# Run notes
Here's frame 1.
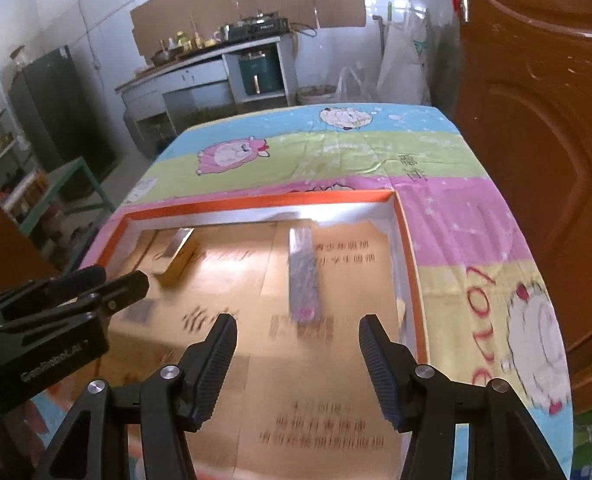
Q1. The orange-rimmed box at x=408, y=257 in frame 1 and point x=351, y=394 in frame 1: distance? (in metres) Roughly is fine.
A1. 0.10

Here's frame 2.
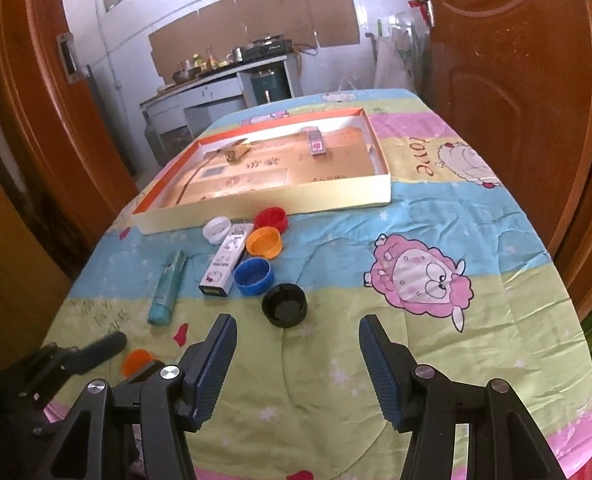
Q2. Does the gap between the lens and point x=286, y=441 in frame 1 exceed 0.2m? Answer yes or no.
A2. no

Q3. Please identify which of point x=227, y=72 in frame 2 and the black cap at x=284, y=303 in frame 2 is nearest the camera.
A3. black cap at x=284, y=303 in frame 2

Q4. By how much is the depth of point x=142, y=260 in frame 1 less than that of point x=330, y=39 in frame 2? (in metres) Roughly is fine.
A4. 1.38

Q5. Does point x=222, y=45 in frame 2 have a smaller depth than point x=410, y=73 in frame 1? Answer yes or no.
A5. no

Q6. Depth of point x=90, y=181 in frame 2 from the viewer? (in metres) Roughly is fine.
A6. 0.32

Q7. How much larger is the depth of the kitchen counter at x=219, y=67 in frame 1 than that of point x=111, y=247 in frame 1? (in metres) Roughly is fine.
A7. 1.02

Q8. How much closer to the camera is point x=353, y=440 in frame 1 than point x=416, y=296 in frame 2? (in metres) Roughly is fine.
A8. 0.04

